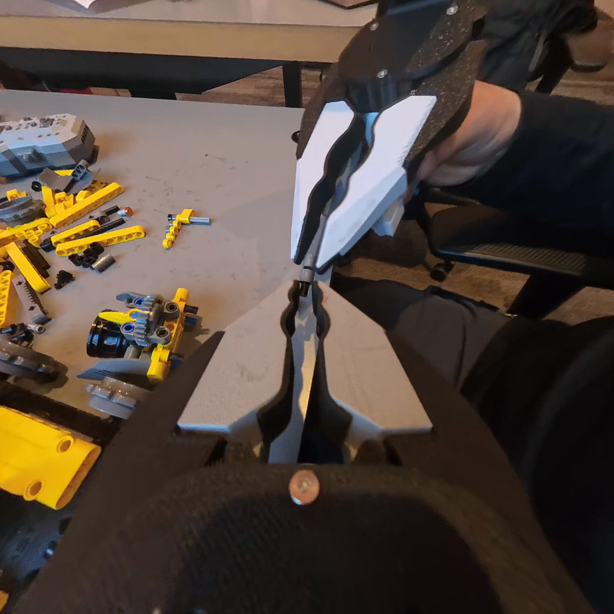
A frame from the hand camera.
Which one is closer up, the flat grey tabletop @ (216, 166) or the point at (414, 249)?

the flat grey tabletop @ (216, 166)

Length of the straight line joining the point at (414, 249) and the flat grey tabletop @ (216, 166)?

0.990 m

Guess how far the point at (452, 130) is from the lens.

0.125 m

